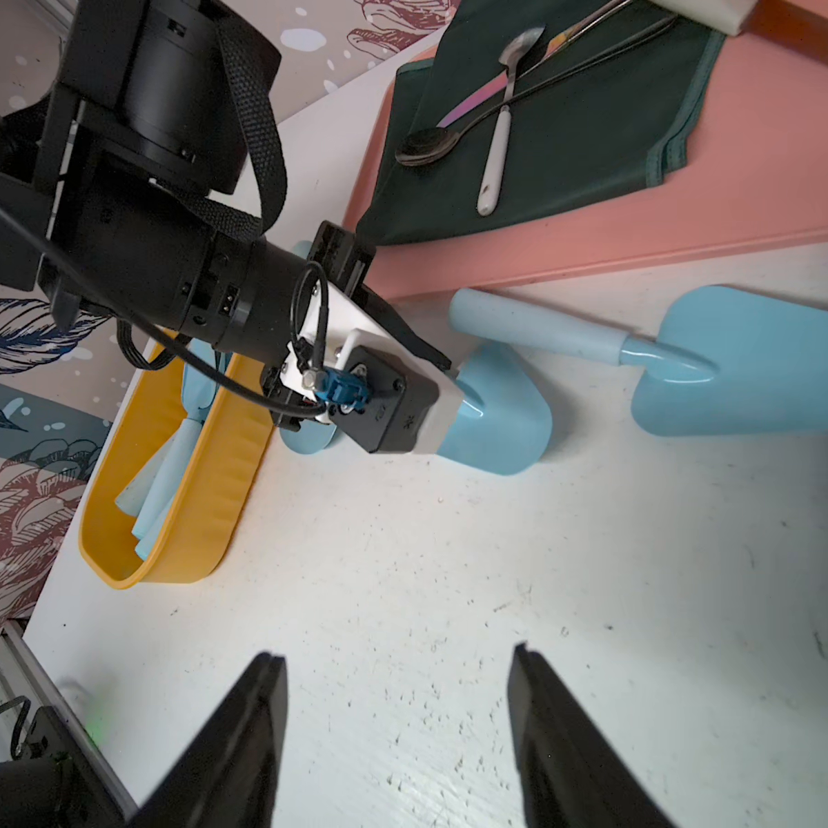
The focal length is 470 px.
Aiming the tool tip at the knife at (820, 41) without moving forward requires 216 mm to the right and 139 mm up.
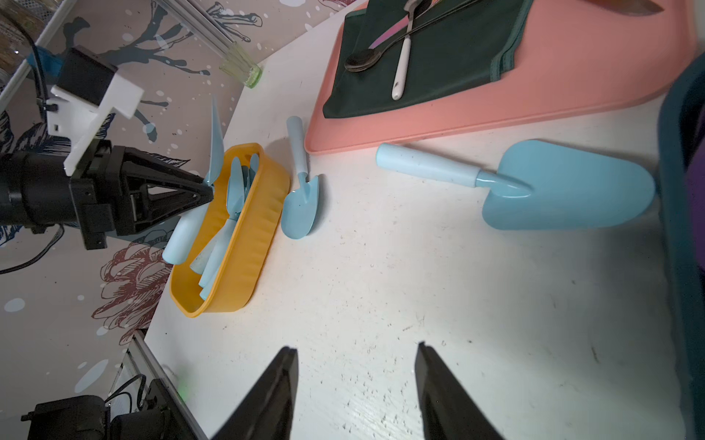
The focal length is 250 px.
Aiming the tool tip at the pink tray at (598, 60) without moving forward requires 191 mm to the right and 105 mm up.
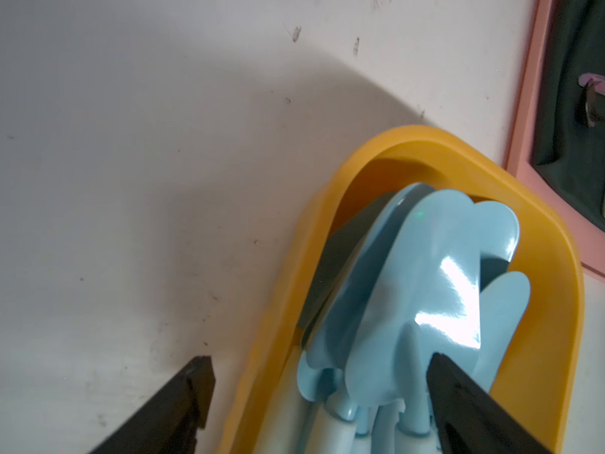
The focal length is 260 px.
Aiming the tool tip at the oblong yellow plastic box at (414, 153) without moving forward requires 39 mm to the right and 63 mm up.
